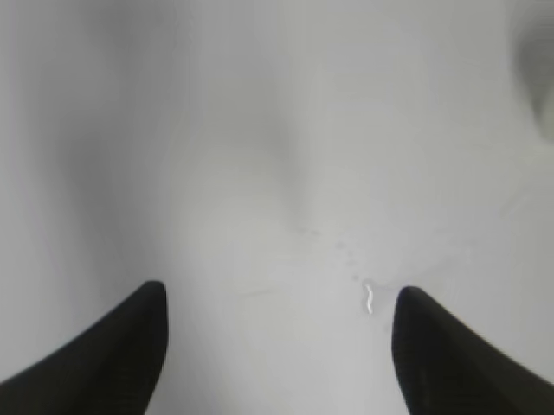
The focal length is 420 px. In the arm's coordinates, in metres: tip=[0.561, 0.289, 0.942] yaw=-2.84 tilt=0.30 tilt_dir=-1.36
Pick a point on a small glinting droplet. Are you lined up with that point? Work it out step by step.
Small glinting droplet: at (370, 296)
Spot straight below the gripper: (274, 226)
Gap right in the picture ≈ 0.062 m
Gap up in the picture ≈ -0.046 m
Picture right, in the arm's axes = (cos(yaw), sin(yaw)) = (cos(-2.84), sin(-2.84)) = (-0.955, -0.297)
Picture up, in the arm's axes = (-sin(yaw), cos(yaw)) = (0.297, -0.955)
Move = gap right · picture right + gap up · picture up = 0.062 · (-0.955, -0.297) + (-0.046) · (0.297, -0.955) = (-0.073, 0.026) m
New position = tip + move = (0.561, 0.289) + (-0.073, 0.026) = (0.488, 0.315) m
Length of the move = √((-0.073)² + 0.026²) = 0.077 m
Lined up (within 0.02 m)? 0.077 ≥ 0.02, so no
